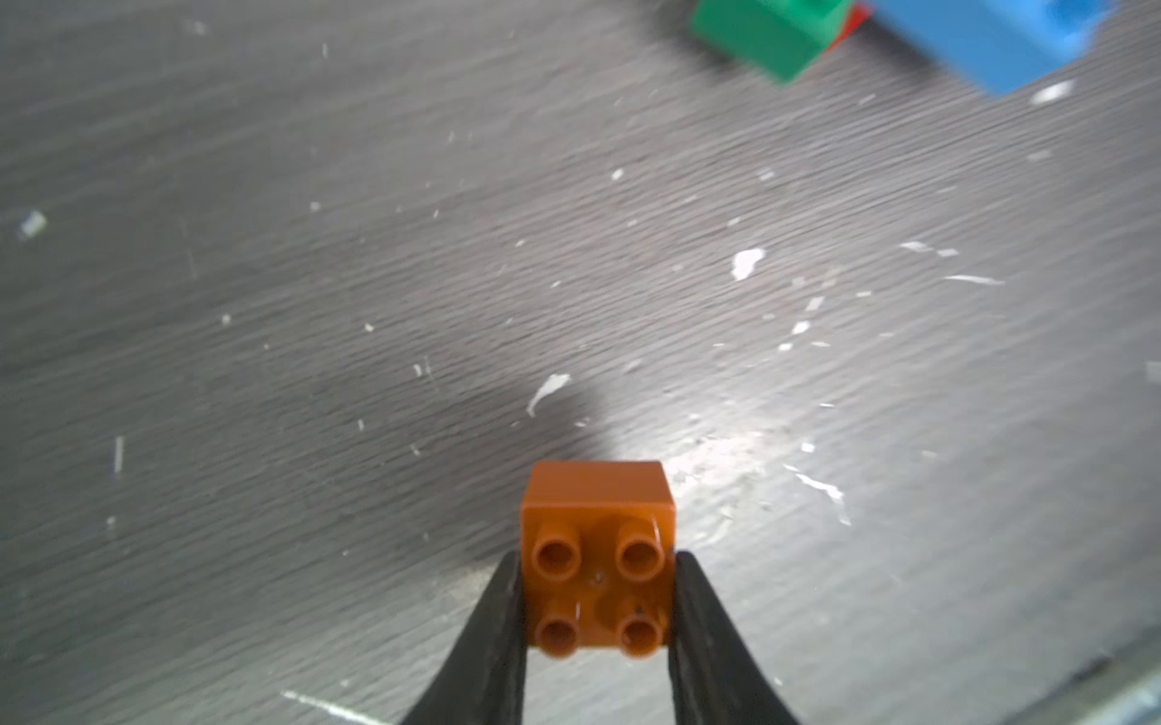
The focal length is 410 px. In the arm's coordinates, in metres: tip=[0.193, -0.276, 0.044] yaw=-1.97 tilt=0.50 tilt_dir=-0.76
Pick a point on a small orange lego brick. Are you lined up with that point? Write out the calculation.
Small orange lego brick: at (598, 512)
Spot straight below the gripper: (591, 578)
Offset right in the picture ≈ -0.001 m
Offset up in the picture ≈ 0.021 m
Picture right, in the arm's axes = (cos(yaw), sin(yaw)) = (cos(-1.97), sin(-1.97)) = (-0.389, -0.921)
Picture up, in the arm's axes = (-sin(yaw), cos(yaw)) = (0.921, -0.389)
Move = offset right * picture right + offset up * picture up = -0.001 * (-0.389, -0.921) + 0.021 * (0.921, -0.389) = (0.020, -0.007) m
New position = tip + move = (0.193, -0.276) + (0.020, -0.007) = (0.213, -0.283) m
Distance to move = sqrt(0.020^2 + (-0.007)^2) = 0.021 m
Lined up (within 0.02 m)? 0.021 >= 0.02, so no
